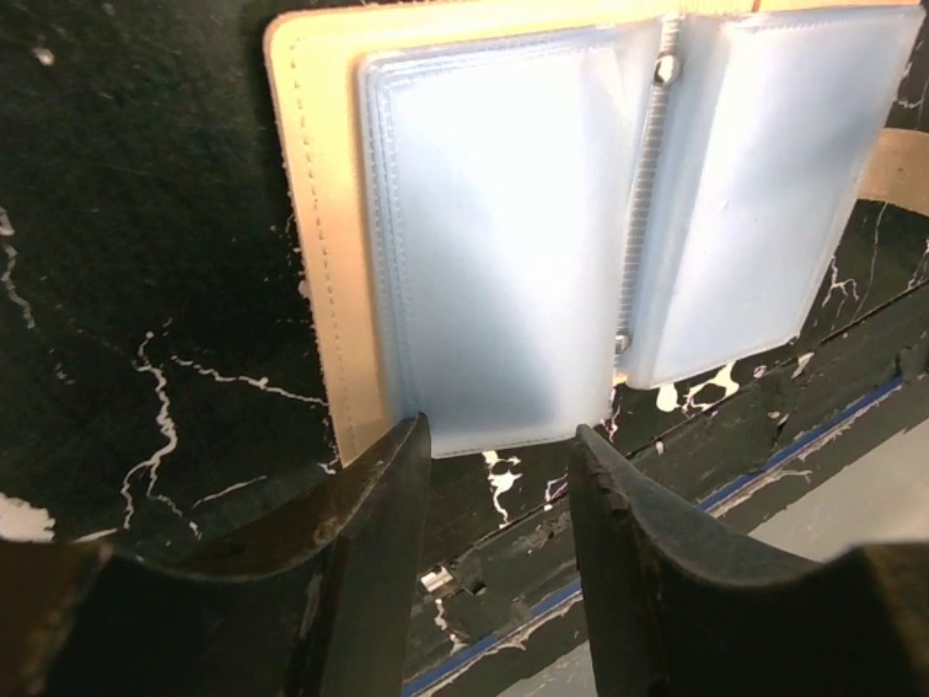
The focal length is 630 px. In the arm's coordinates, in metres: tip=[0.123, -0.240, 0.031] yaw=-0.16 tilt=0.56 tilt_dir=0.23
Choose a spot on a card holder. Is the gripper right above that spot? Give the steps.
Card holder: at (500, 116)
Where the gripper would land: (487, 421)
Error right in the image ≈ 0.005 m
Error up in the image ≈ 0.071 m
Image right, in the arm's axes = (cos(yaw), sin(yaw)) = (cos(-0.16), sin(-0.16)) = (0.987, -0.159)
Image up, in the arm's axes = (-sin(yaw), cos(yaw)) = (0.159, 0.987)
Move = error right × image right + error up × image up = 0.005 × (0.987, -0.159) + 0.071 × (0.159, 0.987) = (0.016, 0.069) m
New position = tip + move = (0.123, -0.240) + (0.016, 0.069) = (0.139, -0.171) m
Length of the move = √(0.016² + 0.069²) = 0.071 m
Lined up (within 0.02 m)? 0.071 ≥ 0.02, so no
